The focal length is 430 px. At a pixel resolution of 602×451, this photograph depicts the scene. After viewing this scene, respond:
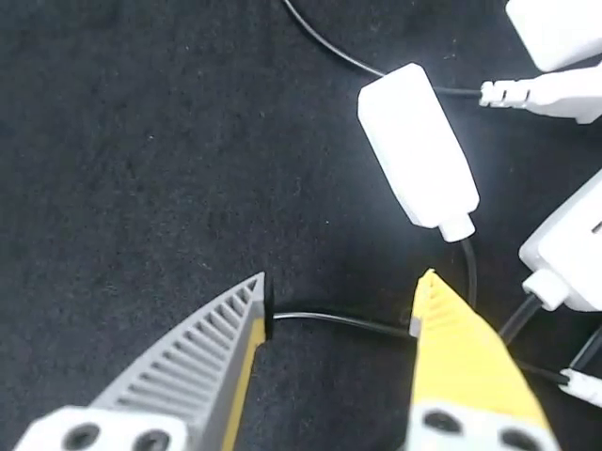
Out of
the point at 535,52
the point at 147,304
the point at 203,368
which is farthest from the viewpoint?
the point at 147,304

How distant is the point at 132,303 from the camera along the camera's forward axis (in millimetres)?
164

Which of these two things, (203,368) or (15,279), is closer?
(203,368)

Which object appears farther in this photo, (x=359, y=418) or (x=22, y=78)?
(x=22, y=78)

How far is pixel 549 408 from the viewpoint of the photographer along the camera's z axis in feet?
0.481

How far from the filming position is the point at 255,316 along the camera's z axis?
0.113 meters

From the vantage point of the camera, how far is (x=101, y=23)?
0.568ft

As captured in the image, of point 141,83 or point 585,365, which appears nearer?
point 585,365

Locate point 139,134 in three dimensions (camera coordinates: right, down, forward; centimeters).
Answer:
(-5.9, -3.3, 16.8)

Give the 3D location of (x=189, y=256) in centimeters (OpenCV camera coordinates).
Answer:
(-3.8, 1.4, 16.3)

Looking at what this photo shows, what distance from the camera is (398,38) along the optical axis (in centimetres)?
16.0

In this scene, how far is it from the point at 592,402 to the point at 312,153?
0.400 ft

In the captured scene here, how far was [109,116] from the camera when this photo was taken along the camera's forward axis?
0.558 ft

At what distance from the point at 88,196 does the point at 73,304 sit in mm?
42

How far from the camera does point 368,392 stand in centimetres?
15.3

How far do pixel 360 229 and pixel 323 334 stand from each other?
41 millimetres

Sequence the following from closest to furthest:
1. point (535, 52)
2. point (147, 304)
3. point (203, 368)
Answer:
point (203, 368) → point (535, 52) → point (147, 304)

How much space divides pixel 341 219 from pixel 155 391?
93 mm

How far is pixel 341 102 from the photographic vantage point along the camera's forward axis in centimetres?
16.0

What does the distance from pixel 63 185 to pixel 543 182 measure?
7.09 inches

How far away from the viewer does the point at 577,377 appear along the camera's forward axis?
0.443 feet

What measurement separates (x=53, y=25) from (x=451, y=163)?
0.165 metres

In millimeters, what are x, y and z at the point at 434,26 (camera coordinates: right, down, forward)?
(53, -72, 159)
